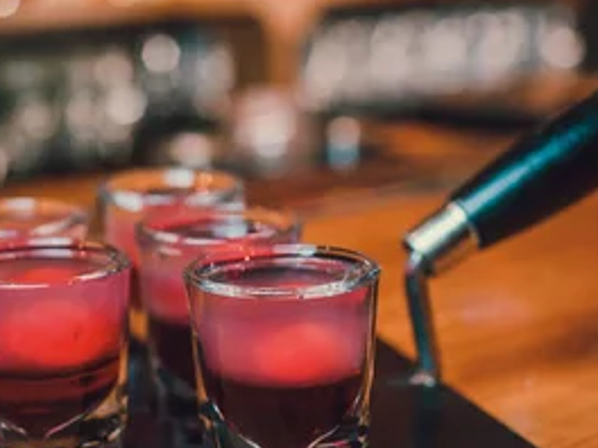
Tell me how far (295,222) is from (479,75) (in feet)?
8.22

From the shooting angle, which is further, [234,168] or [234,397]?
[234,168]

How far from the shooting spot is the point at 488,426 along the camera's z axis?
0.69m

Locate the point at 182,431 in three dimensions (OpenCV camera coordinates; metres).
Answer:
(-0.06, 0.10, 0.68)

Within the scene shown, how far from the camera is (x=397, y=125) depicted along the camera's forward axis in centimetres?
223

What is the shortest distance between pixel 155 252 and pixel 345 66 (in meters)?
2.29

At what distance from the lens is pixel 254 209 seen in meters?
0.75

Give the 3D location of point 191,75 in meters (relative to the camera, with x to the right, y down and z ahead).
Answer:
(-0.21, -0.30, 2.76)

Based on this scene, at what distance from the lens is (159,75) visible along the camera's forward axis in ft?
8.91

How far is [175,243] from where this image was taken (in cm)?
71

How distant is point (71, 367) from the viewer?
60cm

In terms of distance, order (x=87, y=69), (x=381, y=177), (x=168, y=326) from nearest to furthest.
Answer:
1. (x=168, y=326)
2. (x=381, y=177)
3. (x=87, y=69)

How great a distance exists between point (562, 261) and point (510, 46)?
2.22 m

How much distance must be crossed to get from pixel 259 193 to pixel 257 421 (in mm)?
878

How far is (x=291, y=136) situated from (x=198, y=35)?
68 centimetres

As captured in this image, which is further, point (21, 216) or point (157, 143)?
point (157, 143)

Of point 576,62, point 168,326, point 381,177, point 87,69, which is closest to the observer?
point 168,326

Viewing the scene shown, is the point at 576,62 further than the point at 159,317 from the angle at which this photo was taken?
Yes

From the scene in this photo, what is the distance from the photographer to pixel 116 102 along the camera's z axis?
271cm

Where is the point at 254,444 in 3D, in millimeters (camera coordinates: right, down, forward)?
(-19, 93, 590)

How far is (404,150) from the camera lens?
1907 mm

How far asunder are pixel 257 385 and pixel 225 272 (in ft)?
0.19

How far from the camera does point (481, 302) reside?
979mm
